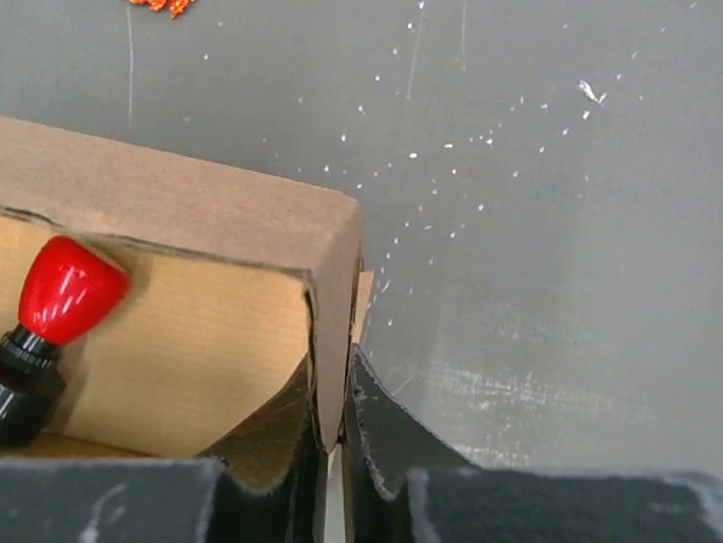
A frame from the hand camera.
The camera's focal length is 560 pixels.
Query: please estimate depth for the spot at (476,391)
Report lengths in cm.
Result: 23.2 cm.
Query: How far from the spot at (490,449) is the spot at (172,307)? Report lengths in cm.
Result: 14.3 cm.
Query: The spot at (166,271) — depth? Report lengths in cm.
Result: 23.1 cm.
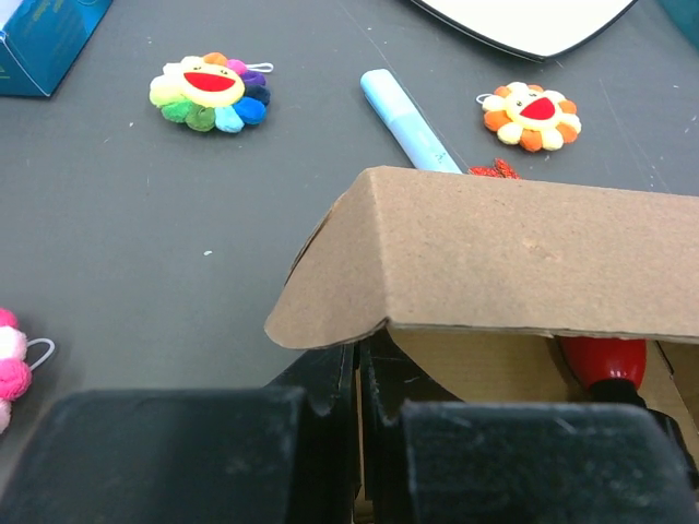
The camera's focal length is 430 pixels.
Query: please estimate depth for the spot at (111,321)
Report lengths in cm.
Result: 19.6 cm.
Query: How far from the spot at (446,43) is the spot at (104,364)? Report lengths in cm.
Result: 34.0 cm.
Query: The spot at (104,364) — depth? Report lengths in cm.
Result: 18.6 cm.
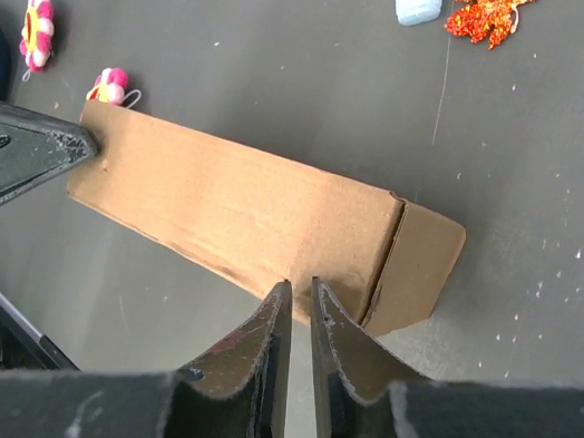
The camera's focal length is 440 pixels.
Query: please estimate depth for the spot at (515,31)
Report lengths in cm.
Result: 20.5 cm.
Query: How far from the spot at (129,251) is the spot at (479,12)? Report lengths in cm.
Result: 28.7 cm.
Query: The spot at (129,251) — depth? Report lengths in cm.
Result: 34.7 cm.
